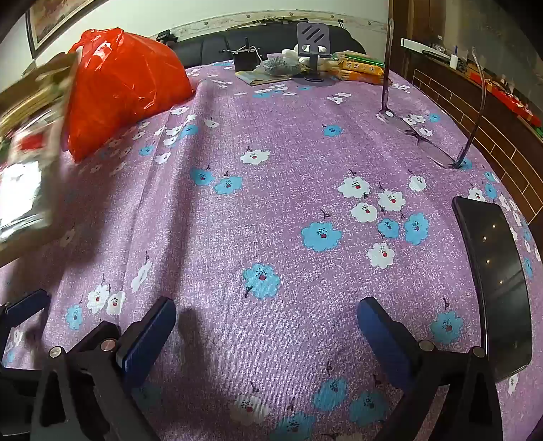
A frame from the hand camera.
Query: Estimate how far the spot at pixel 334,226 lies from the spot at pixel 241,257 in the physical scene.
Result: Roughly 7cm.
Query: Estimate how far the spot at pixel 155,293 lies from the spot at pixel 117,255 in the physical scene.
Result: Roughly 6cm.
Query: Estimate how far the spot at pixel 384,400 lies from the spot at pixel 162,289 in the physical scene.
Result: Roughly 14cm.
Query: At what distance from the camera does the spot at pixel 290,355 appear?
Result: Roughly 10cm.
